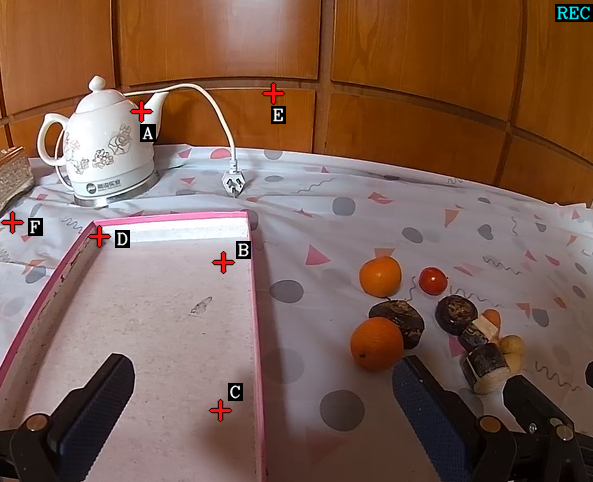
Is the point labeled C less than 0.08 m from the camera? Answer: nope
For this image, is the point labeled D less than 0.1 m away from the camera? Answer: nope
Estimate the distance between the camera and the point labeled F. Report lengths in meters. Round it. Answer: About 0.35 m.
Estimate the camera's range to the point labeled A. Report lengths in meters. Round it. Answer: Roughly 0.40 m from the viewpoint.
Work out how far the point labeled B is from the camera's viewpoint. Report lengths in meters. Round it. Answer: Maybe 0.30 m.
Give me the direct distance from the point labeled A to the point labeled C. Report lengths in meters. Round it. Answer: roughly 0.43 m
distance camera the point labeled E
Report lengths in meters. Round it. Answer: 0.49 m from the camera.
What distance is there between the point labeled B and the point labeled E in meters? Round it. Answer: Straight line: 0.34 m.
